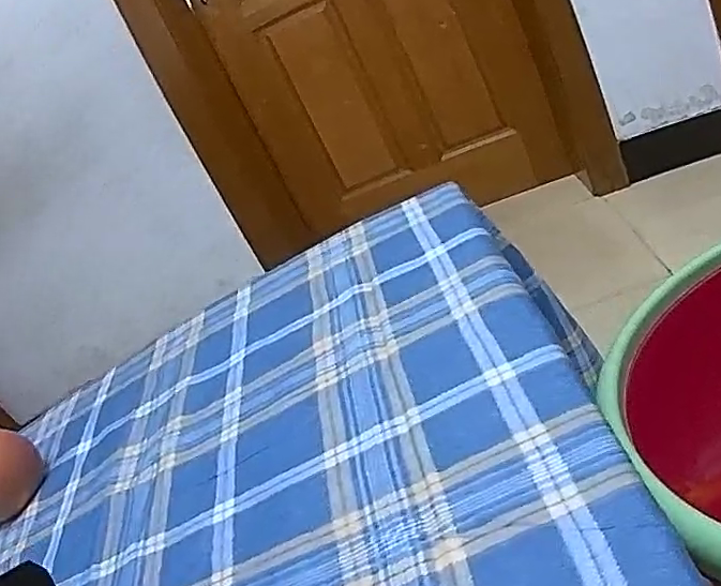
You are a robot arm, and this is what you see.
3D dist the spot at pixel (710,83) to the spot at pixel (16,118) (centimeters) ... 181
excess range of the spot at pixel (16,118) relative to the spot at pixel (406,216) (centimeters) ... 104
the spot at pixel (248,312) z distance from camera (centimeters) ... 51
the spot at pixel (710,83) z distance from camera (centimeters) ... 149
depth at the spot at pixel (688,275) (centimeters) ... 34
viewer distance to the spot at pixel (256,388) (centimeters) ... 40
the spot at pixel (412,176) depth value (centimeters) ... 188
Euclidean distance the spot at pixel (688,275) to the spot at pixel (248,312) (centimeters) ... 32
